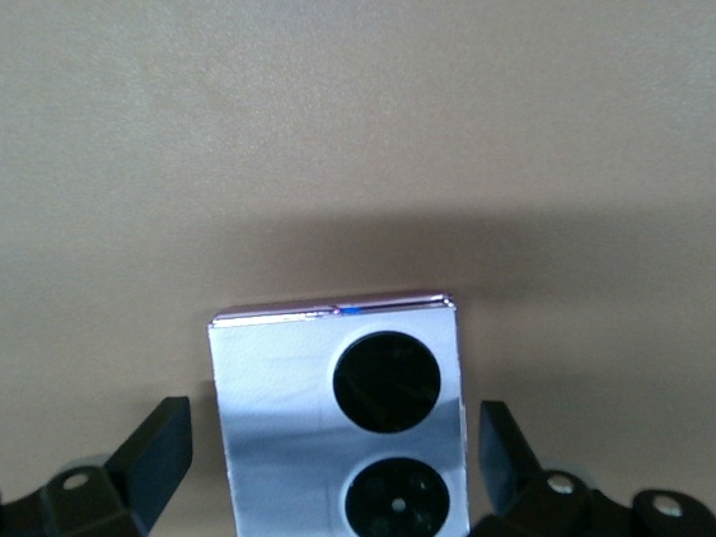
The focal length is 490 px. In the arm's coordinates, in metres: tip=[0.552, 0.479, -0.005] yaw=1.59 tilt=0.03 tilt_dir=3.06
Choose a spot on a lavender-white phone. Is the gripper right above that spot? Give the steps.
Lavender-white phone: pixel (279, 410)
Going straight down, the gripper lands at: (339, 412)
Offset right in the image ≈ -0.017 m
Offset up in the image ≈ 0.009 m
Image right, in the arm's axes = (cos(yaw), sin(yaw)) = (cos(1.59), sin(1.59)) = (-0.019, 1.000)
Image up, in the arm's axes = (-sin(yaw), cos(yaw)) = (-1.000, -0.019)
Move = offset right × image right + offset up × image up = -0.017 × (-0.019, 1.000) + 0.009 × (-1.000, -0.019) = (-0.009, -0.017) m
Goal = tip + move = (0.552, 0.479) + (-0.009, -0.017) = (0.543, 0.462) m
Length of the move = √((-0.009)² + (-0.017)²) = 0.019 m
Lined up (within 0.02 m)? 0.019 < 0.02, so yes
